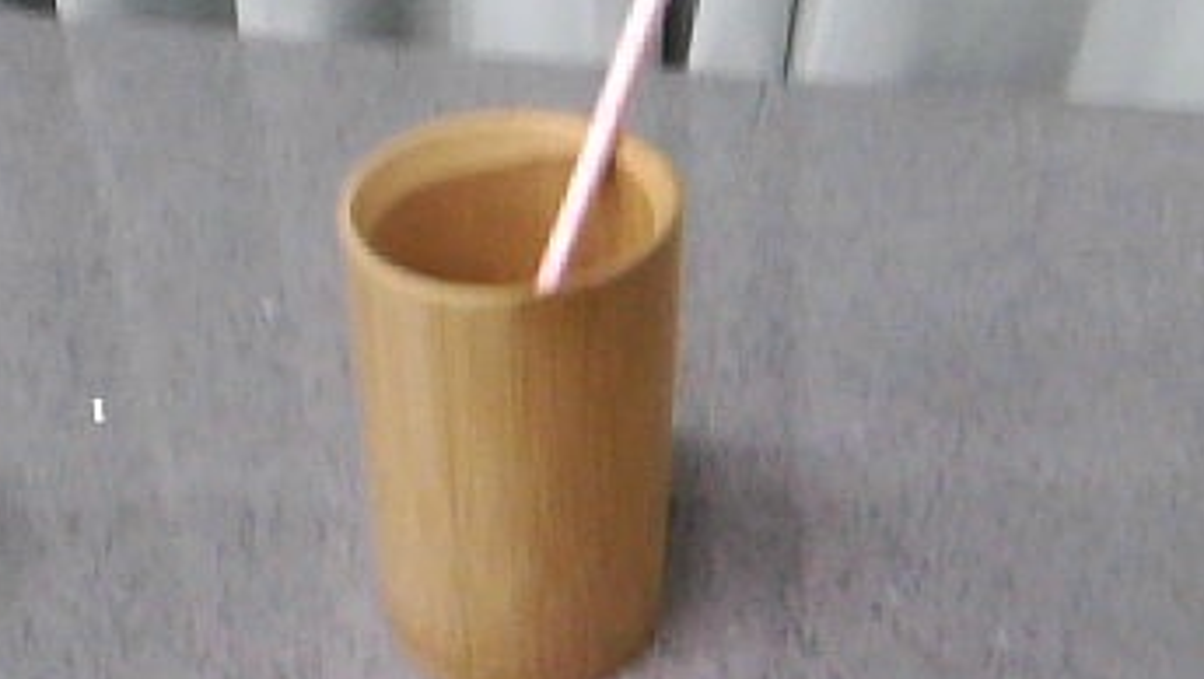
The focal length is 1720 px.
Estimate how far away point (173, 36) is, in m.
0.752
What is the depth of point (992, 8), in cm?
71.6
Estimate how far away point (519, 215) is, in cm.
43.8
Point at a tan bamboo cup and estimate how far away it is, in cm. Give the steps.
Position in the image: (516, 404)
Edges: (362, 402), (670, 402)
Size in pixels = 670 − 362 = 308 px
Physical size ≈ 7.4 cm
Depth = focal length × physical size ÷ size in pixels = 1720 × 7.4 ÷ 308 = 41.3 cm
